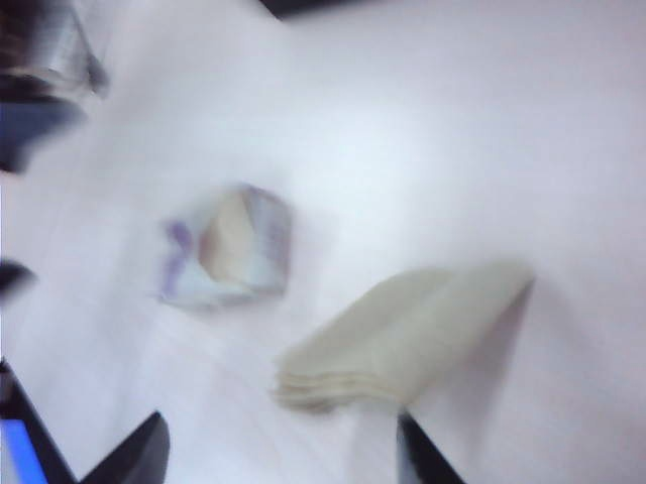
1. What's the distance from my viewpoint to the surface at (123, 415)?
The surface at (123, 415) sits about 30cm away.
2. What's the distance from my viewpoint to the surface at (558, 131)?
The surface at (558, 131) sits about 15cm away.
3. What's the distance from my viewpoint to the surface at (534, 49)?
The surface at (534, 49) sits about 17cm away.
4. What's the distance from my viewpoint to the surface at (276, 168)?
The surface at (276, 168) sits about 25cm away.
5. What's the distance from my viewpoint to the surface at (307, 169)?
The surface at (307, 169) sits about 24cm away.
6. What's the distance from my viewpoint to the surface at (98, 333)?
The surface at (98, 333) sits about 36cm away.
